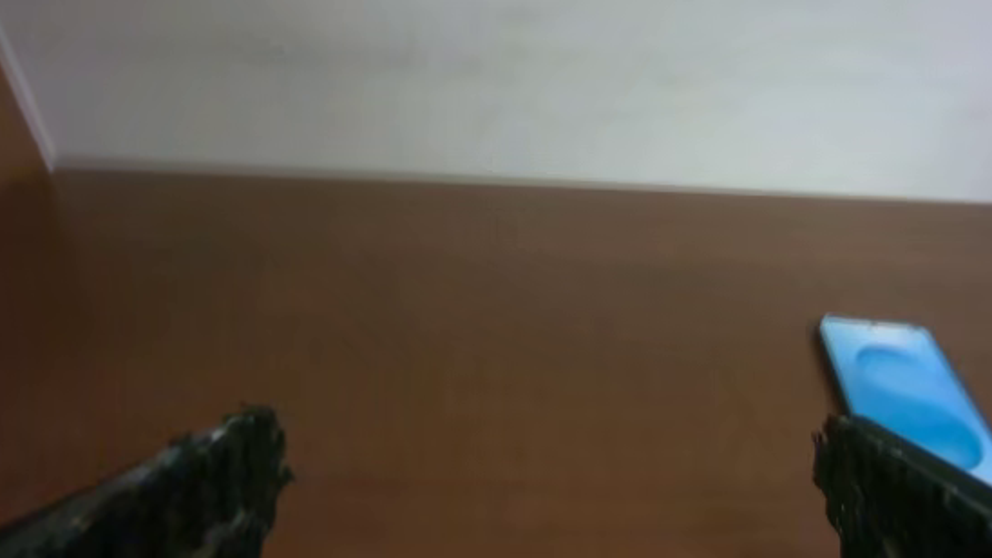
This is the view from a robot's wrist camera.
Prompt: How far does the hand have to reach forward to get level with the phone @ x=904, y=392?
Response: About 21.1cm along the axis.

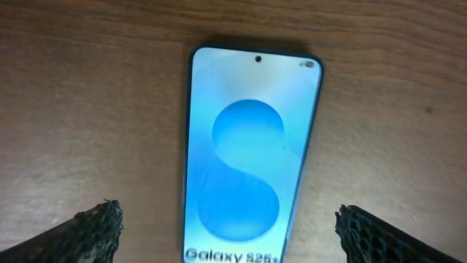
Prompt: How far does the hand have to reach forward to get level with the phone @ x=253, y=86?
Response: About 6.2cm along the axis.

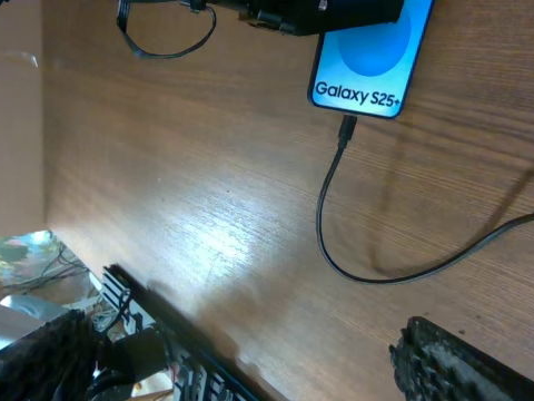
Prompt: How far does the hand have to reach forward to get level with the phone @ x=367, y=55?
Response: About 23.0cm along the axis.

